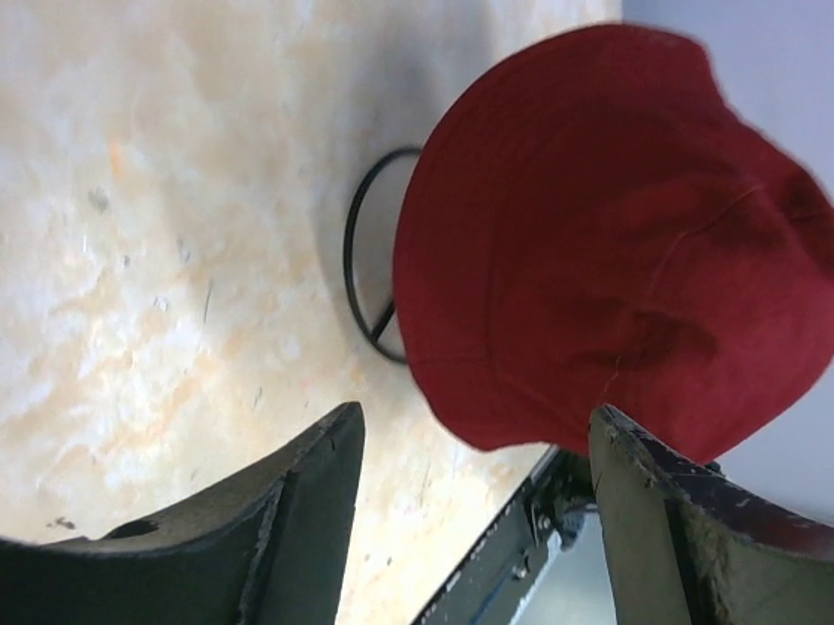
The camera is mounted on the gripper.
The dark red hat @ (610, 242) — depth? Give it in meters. about 0.24 meters
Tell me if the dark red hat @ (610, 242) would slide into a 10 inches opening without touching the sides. yep
